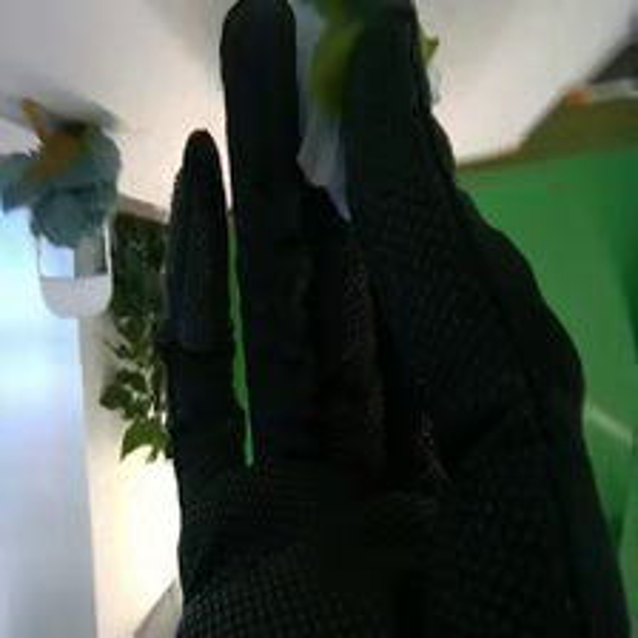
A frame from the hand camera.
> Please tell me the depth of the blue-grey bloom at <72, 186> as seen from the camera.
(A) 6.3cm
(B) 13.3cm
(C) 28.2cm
(B)
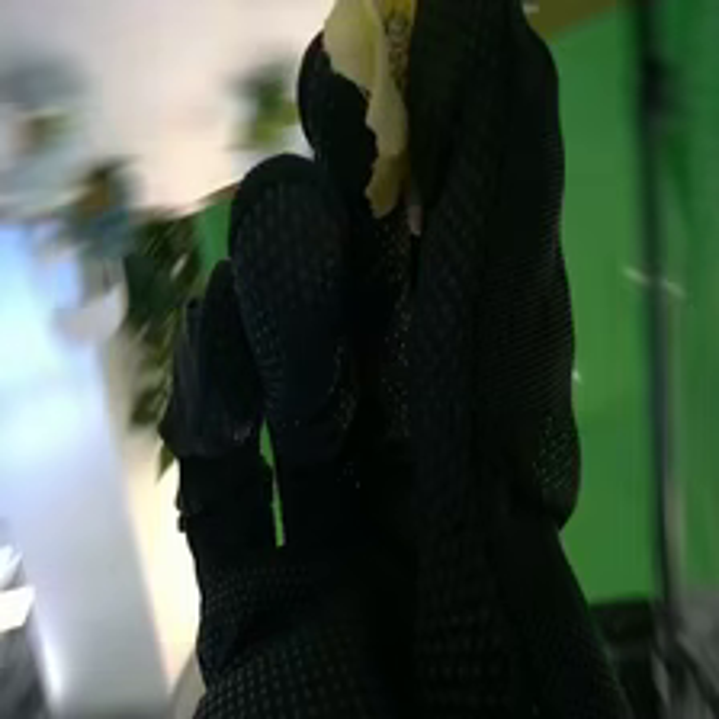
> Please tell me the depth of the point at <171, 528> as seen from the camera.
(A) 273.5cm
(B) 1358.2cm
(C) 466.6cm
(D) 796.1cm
(A)
